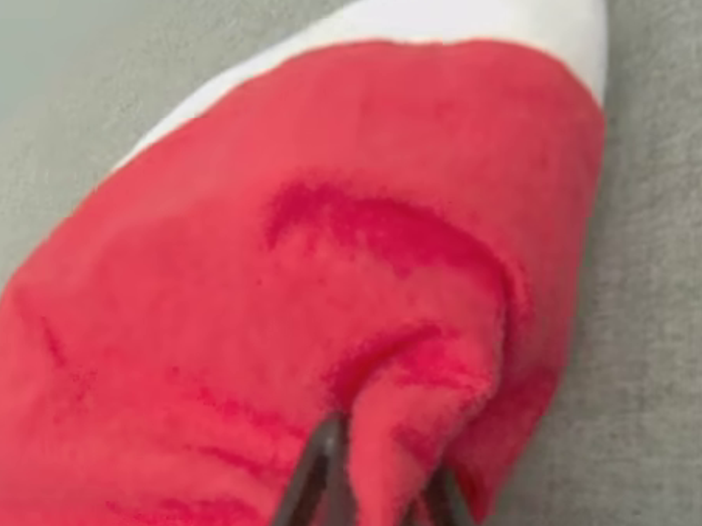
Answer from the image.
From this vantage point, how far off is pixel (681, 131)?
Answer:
The depth is 0.126 meters.
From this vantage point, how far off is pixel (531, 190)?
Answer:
The depth is 0.107 meters.
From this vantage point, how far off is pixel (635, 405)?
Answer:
The depth is 0.111 meters.
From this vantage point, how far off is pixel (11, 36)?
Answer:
The depth is 0.893 meters.
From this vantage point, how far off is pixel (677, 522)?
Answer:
The depth is 0.100 meters.
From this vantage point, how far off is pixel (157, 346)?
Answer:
The depth is 0.125 meters.
